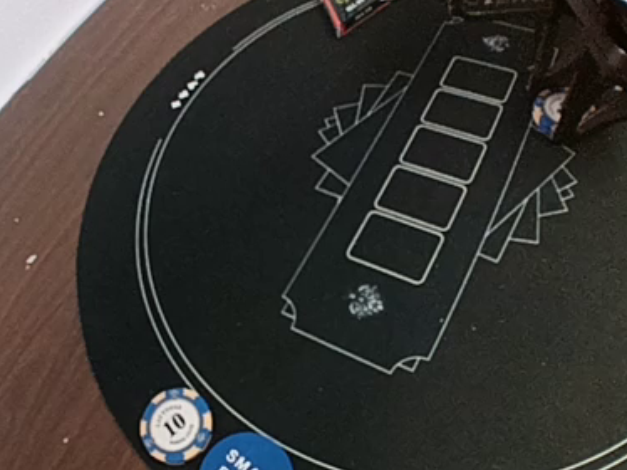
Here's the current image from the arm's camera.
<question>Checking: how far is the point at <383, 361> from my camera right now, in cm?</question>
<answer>Around 27.4 cm</answer>
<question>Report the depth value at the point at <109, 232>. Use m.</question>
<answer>Around 0.359 m</answer>
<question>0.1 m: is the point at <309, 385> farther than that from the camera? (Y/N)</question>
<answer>Y</answer>
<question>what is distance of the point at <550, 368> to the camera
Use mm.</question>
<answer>Around 254 mm</answer>
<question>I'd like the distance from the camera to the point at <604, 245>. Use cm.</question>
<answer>Around 28.1 cm</answer>
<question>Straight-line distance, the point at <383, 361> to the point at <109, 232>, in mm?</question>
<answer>Around 201 mm</answer>
